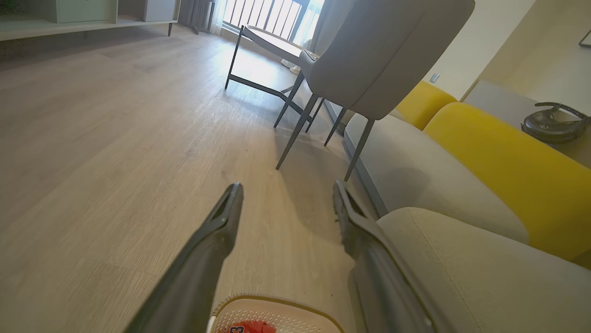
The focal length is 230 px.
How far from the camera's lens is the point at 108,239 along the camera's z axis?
573 millimetres

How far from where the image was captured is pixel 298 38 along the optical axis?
3463mm

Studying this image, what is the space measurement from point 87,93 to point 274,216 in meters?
1.052

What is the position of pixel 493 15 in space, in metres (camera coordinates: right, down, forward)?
(1.845, -1.321, 1.979)

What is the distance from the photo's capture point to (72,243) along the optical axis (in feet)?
1.744

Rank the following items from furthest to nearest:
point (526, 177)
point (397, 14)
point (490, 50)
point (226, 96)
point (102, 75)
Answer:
point (490, 50)
point (226, 96)
point (102, 75)
point (526, 177)
point (397, 14)

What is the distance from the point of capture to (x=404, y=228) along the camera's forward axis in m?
0.604

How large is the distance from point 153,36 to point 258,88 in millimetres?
1278

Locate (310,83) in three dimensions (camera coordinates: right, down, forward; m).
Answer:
(0.072, -0.337, 1.017)

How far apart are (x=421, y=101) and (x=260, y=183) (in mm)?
1683

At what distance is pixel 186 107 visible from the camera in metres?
1.288

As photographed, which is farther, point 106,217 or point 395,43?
point 395,43

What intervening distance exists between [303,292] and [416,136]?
1164 mm

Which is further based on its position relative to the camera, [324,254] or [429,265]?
[324,254]

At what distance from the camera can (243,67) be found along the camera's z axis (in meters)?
2.360

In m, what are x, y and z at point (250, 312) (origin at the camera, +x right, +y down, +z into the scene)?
(-0.094, 0.333, 0.478)

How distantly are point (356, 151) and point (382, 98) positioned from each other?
1.021ft

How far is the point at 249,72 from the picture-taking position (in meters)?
2.312

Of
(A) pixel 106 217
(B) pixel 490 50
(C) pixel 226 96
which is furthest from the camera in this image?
(B) pixel 490 50

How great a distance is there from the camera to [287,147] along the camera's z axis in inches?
43.96

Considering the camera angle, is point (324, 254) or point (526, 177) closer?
point (324, 254)

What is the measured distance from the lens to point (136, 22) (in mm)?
1626

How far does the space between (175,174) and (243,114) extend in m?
0.758
